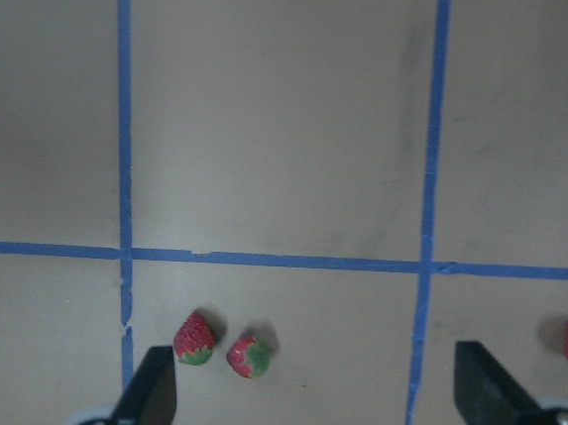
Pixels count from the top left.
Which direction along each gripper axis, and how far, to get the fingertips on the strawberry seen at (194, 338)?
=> 7.9 cm to the left, 8.0 cm down and 19.2 cm forward
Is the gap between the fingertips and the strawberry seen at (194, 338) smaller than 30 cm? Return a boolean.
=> True
